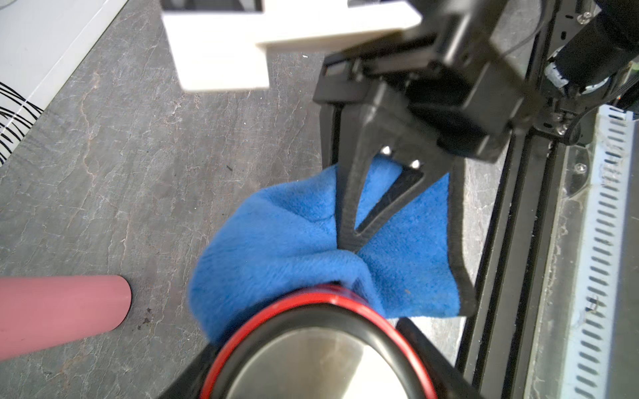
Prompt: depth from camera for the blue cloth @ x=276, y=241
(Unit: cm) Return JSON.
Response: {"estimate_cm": 10.2}

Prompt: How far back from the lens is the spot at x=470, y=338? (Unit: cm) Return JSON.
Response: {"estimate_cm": 24.9}

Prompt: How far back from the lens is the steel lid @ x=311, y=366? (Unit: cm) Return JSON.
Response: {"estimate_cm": 5.8}

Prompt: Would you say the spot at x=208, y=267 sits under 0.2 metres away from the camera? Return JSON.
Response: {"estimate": true}

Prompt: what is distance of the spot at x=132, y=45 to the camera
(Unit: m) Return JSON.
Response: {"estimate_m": 0.402}

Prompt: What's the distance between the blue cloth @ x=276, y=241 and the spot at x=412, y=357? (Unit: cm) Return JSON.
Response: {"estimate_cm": 6.5}

